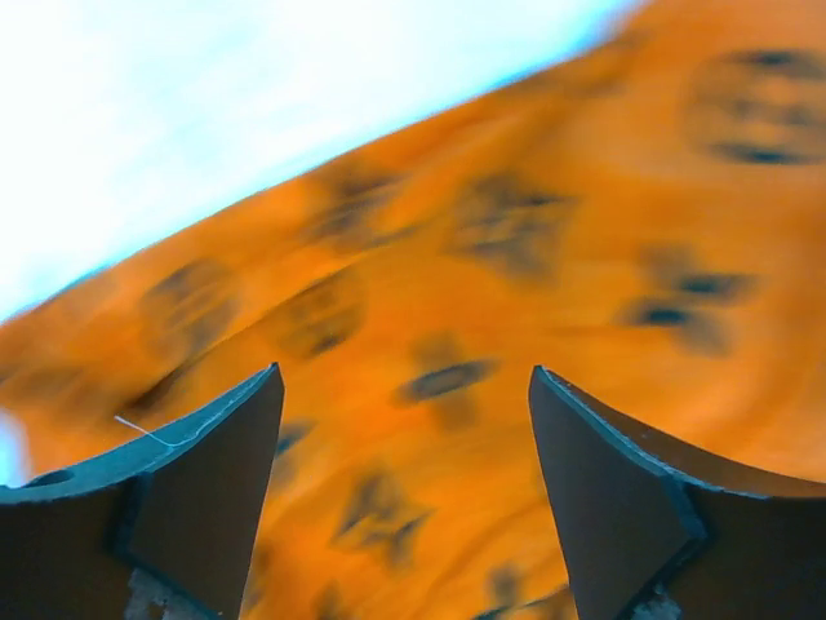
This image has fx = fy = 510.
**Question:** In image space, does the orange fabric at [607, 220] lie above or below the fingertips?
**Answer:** above

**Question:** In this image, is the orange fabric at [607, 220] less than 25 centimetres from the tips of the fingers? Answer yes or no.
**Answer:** yes

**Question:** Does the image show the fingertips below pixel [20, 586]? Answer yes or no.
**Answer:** no

